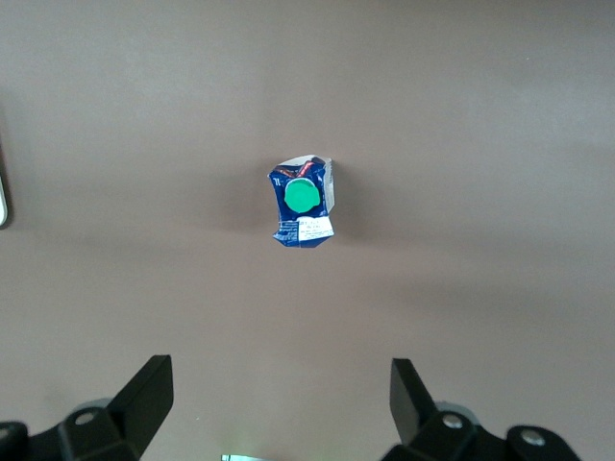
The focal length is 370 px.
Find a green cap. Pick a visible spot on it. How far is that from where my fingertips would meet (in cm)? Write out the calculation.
Where the fingertips would meet: at (285, 367), depth ≈ 16.4 cm
Green cap: at (302, 196), depth ≈ 36.7 cm
Forward = object depth - fingertip depth = 36.7 - 16.4 = 20.3 cm
Right of the fingertips ≈ 0.3 cm
Down from the fingertips ≈ -9.5 cm
Distance = √(forward² + right² + down²) = √(20.3² + 0.3² + (-9.5)²) = 22.4 cm
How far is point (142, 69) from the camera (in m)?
0.53
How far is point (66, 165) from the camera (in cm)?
56.9
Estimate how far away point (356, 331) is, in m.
0.61
